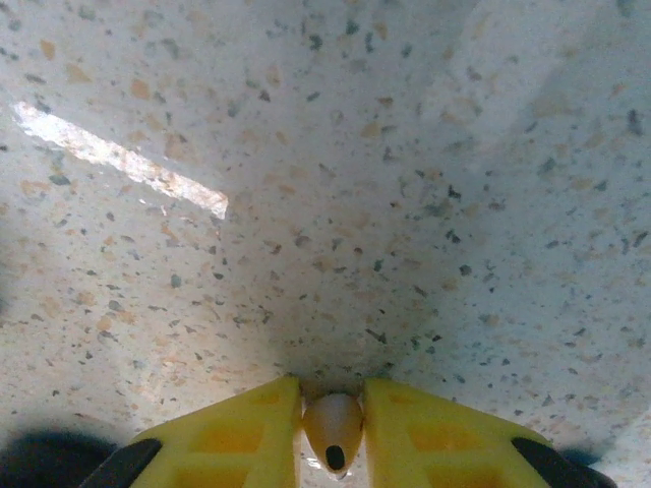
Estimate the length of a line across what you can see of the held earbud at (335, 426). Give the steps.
Actual span ~ 1.7 cm
Edges: (323, 397), (351, 463)
Span in the image = sqrt((351 - 323)**2 + (463 - 397)**2) = 72 px
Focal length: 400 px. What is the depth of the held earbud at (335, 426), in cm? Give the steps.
Distance from the camera = focal length * actual span / span in the image = 400 * 1.7 / 72 = 9.4 cm
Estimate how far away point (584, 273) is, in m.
0.072
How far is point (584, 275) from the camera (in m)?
0.072
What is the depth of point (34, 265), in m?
0.077
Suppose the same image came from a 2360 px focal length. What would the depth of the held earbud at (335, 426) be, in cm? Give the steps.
Distance from the camera = focal length * actual span / span in the image = 2360 * 1.7 / 72 = 55.7 cm
